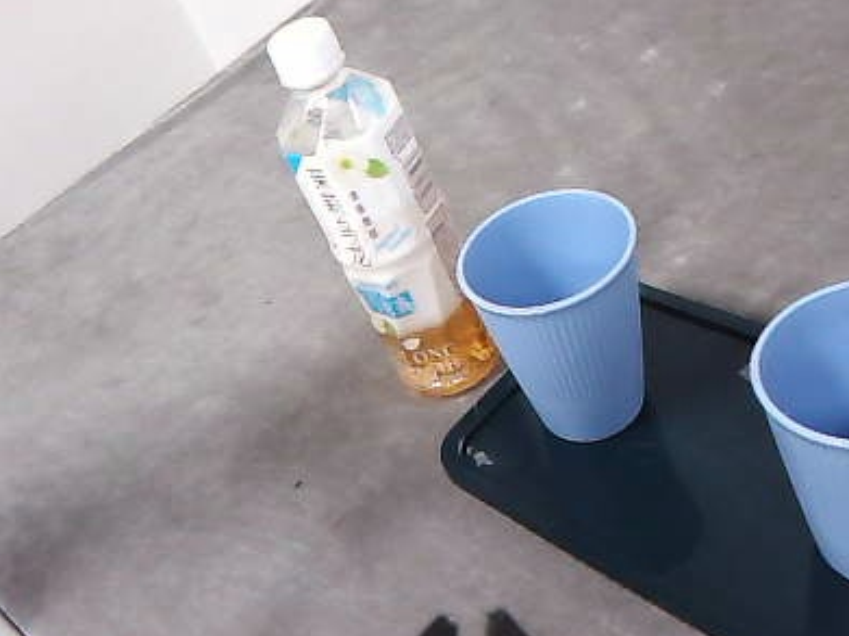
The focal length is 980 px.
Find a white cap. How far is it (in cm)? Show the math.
Position in the image: (307, 55)
Edge pixels: (275, 68), (336, 38)
Span in pixels = sqrt((336 - 275)^2 + (68 - 38)^2) = 68 px
Real span: about 2.9 cm
Depth = focal length * real span / span in pixels = 980 * 2.9 / 68 = 41.8 cm
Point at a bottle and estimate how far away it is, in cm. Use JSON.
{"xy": [350, 148], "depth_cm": 43.9}
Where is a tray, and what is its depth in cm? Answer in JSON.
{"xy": [678, 506], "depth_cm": 45.4}
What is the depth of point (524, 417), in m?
0.521
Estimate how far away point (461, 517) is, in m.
0.495
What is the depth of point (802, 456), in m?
0.346
